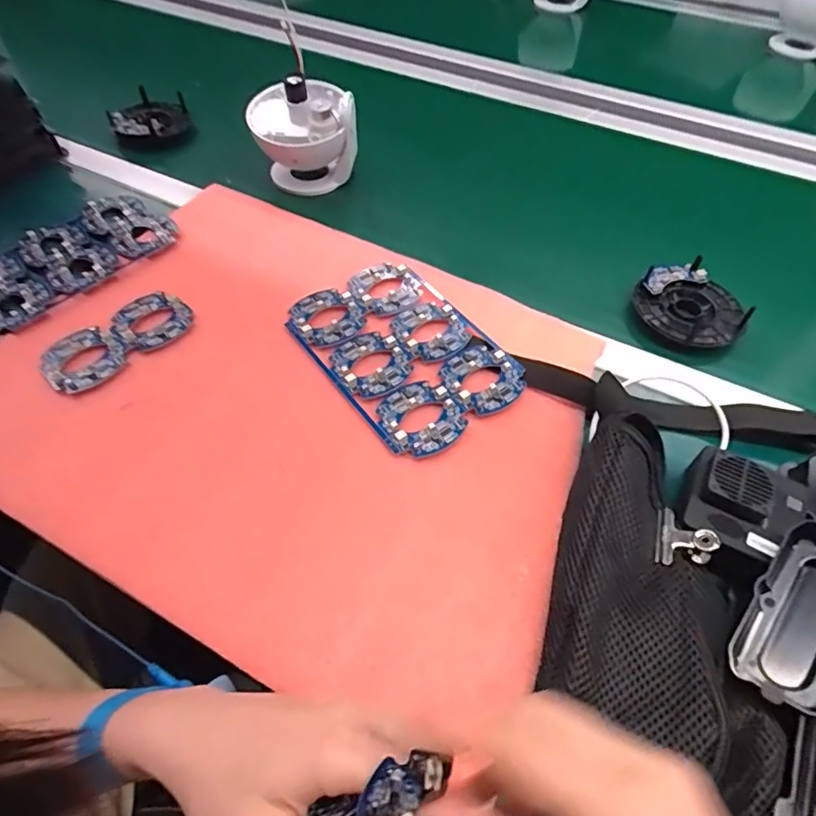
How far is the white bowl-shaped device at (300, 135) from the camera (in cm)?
62.7
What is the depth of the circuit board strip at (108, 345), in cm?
46.9
